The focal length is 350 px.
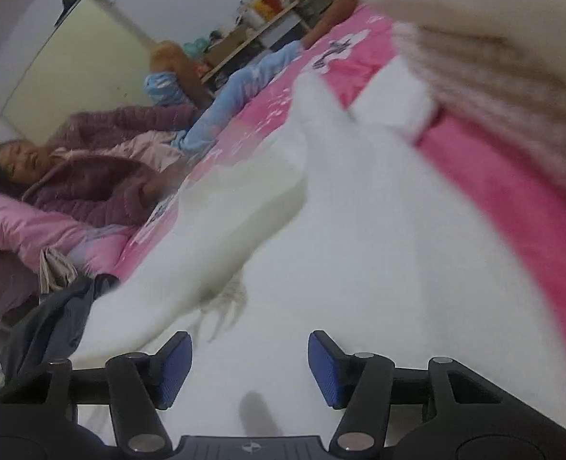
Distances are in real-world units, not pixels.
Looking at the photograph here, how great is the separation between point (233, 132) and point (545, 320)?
0.83 meters

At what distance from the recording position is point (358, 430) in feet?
0.20

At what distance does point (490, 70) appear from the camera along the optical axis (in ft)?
0.43

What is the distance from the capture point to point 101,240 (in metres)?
0.89

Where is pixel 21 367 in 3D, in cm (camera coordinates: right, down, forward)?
(-48.9, 25.3, 50.6)

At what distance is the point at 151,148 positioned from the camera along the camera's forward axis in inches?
42.91

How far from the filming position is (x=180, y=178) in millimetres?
922

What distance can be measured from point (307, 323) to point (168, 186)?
0.83 m

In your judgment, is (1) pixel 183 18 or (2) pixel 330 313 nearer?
(2) pixel 330 313

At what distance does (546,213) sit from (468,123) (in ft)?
0.35

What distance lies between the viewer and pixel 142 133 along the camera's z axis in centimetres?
113.4

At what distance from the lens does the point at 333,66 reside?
613 millimetres

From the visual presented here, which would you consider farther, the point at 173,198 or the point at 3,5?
the point at 3,5

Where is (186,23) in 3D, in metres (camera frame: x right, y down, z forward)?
(-0.630, -1.450, 2.130)

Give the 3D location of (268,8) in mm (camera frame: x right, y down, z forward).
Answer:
(-60, -1345, 1880)

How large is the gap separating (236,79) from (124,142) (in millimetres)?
423

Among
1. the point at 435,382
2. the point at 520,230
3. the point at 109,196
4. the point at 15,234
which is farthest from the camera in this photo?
the point at 109,196

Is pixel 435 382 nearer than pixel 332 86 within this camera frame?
Yes

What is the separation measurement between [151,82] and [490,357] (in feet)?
4.05

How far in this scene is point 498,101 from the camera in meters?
0.14

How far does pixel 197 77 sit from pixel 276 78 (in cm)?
32.3

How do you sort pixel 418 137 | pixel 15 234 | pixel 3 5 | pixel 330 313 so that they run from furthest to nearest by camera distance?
pixel 3 5, pixel 15 234, pixel 418 137, pixel 330 313

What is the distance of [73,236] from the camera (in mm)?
869
